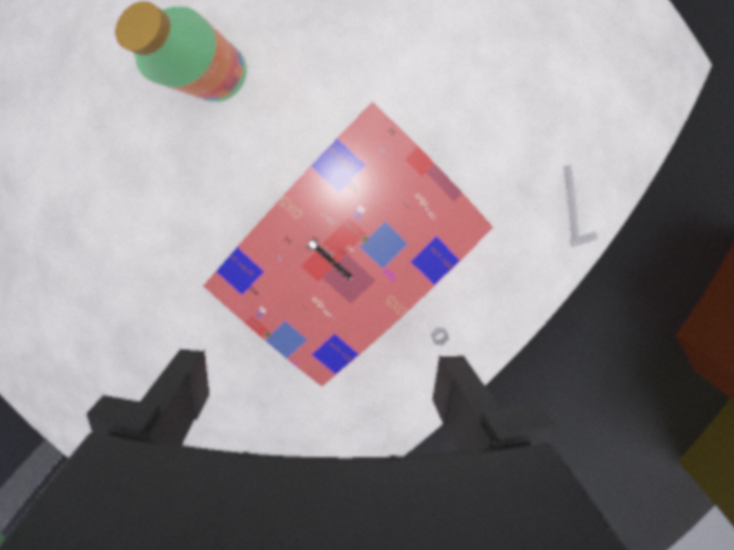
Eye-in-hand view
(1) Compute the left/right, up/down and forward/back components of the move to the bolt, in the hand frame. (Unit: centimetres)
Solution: right: 0.4cm, up: 0.7cm, forward: 17.0cm
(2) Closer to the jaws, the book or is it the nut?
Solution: the book
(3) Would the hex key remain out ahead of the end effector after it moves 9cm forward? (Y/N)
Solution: Y
